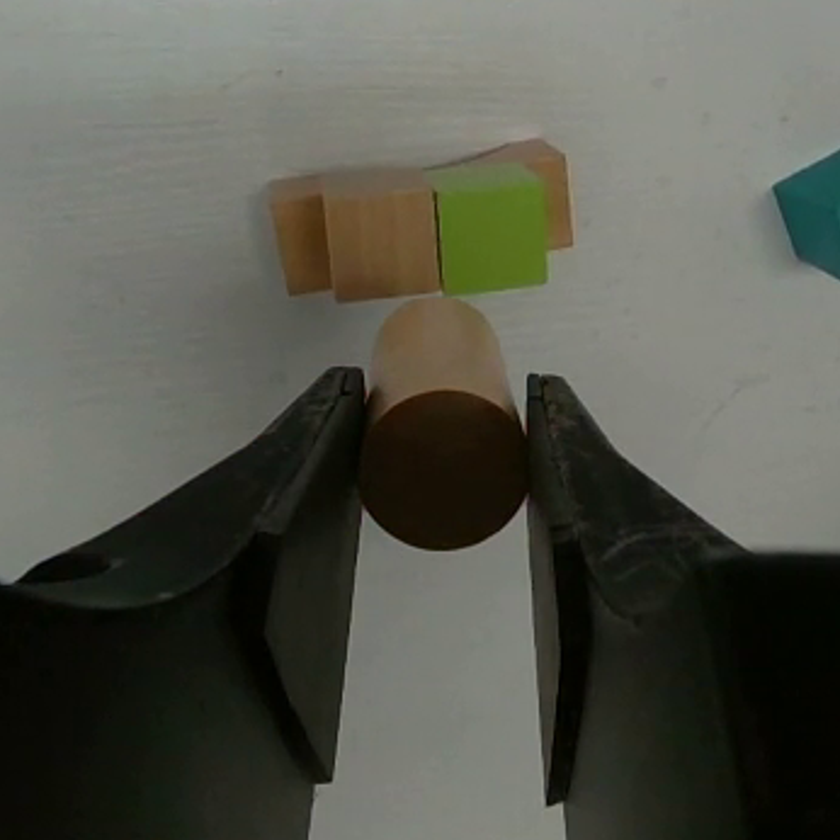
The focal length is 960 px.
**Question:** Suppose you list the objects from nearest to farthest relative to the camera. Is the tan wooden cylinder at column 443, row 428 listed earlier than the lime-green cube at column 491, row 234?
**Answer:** yes

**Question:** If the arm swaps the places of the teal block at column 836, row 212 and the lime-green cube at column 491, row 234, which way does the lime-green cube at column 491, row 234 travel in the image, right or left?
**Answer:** right

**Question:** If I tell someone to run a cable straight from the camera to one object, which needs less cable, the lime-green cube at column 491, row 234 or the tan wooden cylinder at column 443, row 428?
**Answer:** the tan wooden cylinder

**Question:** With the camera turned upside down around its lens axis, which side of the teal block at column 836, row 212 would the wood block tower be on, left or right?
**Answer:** right

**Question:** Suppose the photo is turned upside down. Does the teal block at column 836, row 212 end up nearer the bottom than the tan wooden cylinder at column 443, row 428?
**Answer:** yes

